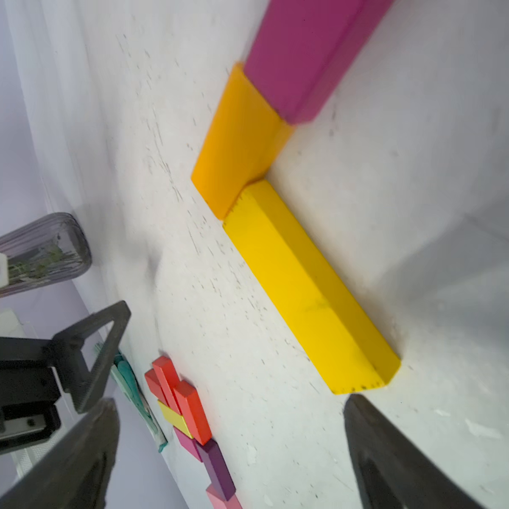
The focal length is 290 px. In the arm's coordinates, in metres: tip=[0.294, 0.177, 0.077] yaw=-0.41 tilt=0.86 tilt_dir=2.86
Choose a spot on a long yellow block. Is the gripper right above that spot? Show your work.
Long yellow block: pixel (181, 426)
Going straight down, the gripper lands at: (316, 334)
Error right in the picture ≈ -0.142 m
Error up in the picture ≈ -0.266 m
Picture right, in the arm's axes = (cos(yaw), sin(yaw)) = (cos(-0.41), sin(-0.41)) = (0.917, -0.399)
Picture up, in the arm's axes = (-sin(yaw), cos(yaw)) = (0.399, 0.917)
Move = error right × picture right + error up × picture up = -0.142 × (0.917, -0.399) + (-0.266) × (0.399, 0.917) = (-0.236, -0.187) m
Goal = tip + move = (0.294, 0.177) + (-0.236, -0.187) = (0.058, -0.010) m
Distance to move = √((-0.236)² + (-0.187)²) = 0.301 m
Lined up (within 0.02 m)? 0.301 ≥ 0.02, so no
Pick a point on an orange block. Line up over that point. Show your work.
Orange block: pixel (187, 395)
Going straight down, the gripper lands at: (316, 334)
Error right in the picture ≈ -0.125 m
Error up in the picture ≈ -0.189 m
Picture right, in the arm's axes = (cos(yaw), sin(yaw)) = (cos(-0.41), sin(-0.41)) = (0.917, -0.399)
Picture up, in the arm's axes = (-sin(yaw), cos(yaw)) = (0.399, 0.917)
Move = error right × picture right + error up × picture up = -0.125 × (0.917, -0.399) + (-0.189) × (0.399, 0.917) = (-0.190, -0.123) m
Goal = tip + move = (0.294, 0.177) + (-0.190, -0.123) = (0.104, 0.054) m
Distance to move = √((-0.190)² + (-0.123)²) = 0.226 m
Lined up before moving (within 0.02 m)? 0.226 ≥ 0.02, so no
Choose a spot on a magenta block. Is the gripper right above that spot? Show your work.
Magenta block: pixel (314, 34)
Going straight down, the gripper lands at: (316, 334)
Error right in the picture ≈ -0.019 m
Error up in the picture ≈ 0.099 m
Picture right, in the arm's axes = (cos(yaw), sin(yaw)) = (cos(-0.41), sin(-0.41)) = (0.917, -0.399)
Picture up, in the arm's axes = (-sin(yaw), cos(yaw)) = (0.399, 0.917)
Move = error right × picture right + error up × picture up = -0.019 × (0.917, -0.399) + 0.099 × (0.399, 0.917) = (0.022, 0.098) m
Goal = tip + move = (0.294, 0.177) + (0.022, 0.098) = (0.316, 0.275) m
Distance to move = √(0.022² + 0.098²) = 0.100 m
Lined up (within 0.02 m)? 0.100 ≥ 0.02, so no
